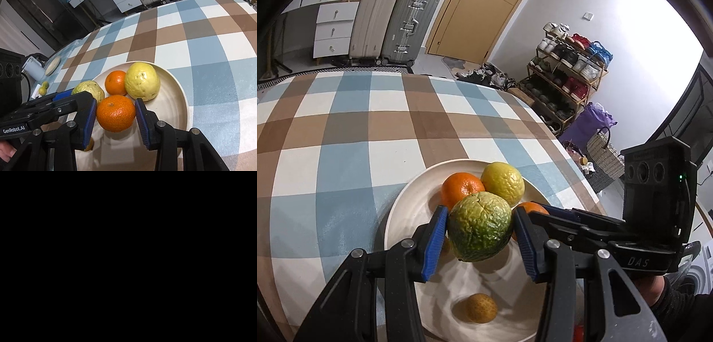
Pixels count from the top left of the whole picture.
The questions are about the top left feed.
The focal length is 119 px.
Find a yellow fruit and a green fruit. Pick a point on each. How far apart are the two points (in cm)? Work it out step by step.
Yellow fruit: at (142, 83), depth ≈ 13.6 cm
Green fruit: at (88, 89), depth ≈ 14.6 cm
Gap across the image ≈ 6.6 cm
Depth gap = 14.6 - 13.6 = 1.0 cm
Straight-line distance = sqrt(gap across the image^2 + depth gap^2) = sqrt(6.6^2 + 1.0^2) = 6.7 cm
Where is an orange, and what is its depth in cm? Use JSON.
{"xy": [116, 113], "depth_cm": 10.8}
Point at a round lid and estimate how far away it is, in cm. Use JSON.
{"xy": [52, 64], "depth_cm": 90.3}
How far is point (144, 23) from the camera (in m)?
0.317
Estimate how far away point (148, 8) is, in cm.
142.6
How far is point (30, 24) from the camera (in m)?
2.145
